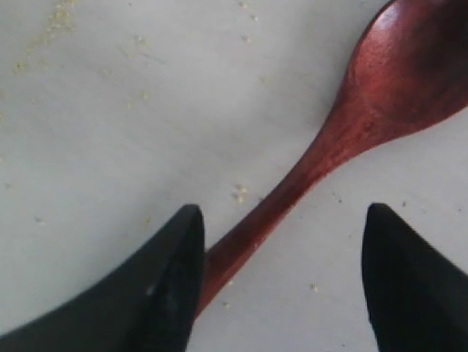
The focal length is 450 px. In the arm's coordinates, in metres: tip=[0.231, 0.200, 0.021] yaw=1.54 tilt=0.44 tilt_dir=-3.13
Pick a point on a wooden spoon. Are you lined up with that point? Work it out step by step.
Wooden spoon: at (425, 54)
Going straight down, the gripper lands at: (285, 219)
Offset right in the picture ≈ 0.047 m
Offset up in the picture ≈ 0.055 m
Picture right, in the arm's axes = (cos(yaw), sin(yaw)) = (cos(1.54), sin(1.54)) = (0.031, 1.000)
Picture up, in the arm's axes = (-sin(yaw), cos(yaw)) = (-1.000, 0.031)
Move = offset right * picture right + offset up * picture up = 0.047 * (0.031, 1.000) + 0.055 * (-1.000, 0.031) = (-0.054, 0.049) m
Target = tip + move = (0.231, 0.200) + (-0.054, 0.049) = (0.177, 0.249) m
Length of the move = sqrt((-0.054)^2 + 0.049^2) = 0.073 m
Lined up (within 0.02 m)? 0.073 >= 0.02, so no
